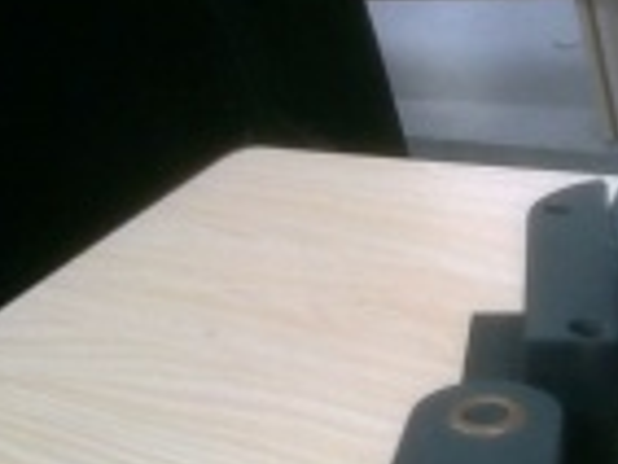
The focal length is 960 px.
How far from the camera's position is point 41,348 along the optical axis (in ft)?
2.102

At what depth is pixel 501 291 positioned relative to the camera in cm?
52.0

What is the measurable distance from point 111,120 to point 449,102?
1026 millimetres

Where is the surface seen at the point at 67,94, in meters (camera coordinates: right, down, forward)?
(-0.337, -0.203, 1.514)

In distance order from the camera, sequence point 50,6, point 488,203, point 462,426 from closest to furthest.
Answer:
point 462,426 → point 488,203 → point 50,6

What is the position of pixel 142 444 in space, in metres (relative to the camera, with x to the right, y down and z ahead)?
(-0.079, 0.107, 0.521)

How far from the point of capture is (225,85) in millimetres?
1670

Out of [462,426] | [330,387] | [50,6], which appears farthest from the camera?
[50,6]

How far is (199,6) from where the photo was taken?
62.41 inches

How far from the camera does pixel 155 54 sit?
1599 millimetres

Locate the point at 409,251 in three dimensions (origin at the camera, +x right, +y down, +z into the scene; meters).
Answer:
(0.063, 0.012, 0.590)

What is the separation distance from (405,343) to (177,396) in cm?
12.5

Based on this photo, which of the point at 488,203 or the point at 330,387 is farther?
the point at 488,203

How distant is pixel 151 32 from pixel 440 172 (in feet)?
3.341

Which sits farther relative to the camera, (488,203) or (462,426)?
(488,203)

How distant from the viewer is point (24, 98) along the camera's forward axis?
1475mm

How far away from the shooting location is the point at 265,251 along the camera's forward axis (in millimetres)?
651

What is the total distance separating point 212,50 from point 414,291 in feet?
3.804

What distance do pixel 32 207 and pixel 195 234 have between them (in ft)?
2.786

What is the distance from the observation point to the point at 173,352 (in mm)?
582

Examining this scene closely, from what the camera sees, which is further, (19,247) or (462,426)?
(19,247)

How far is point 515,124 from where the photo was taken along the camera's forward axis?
2.139 meters

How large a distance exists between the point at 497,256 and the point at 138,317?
0.745ft
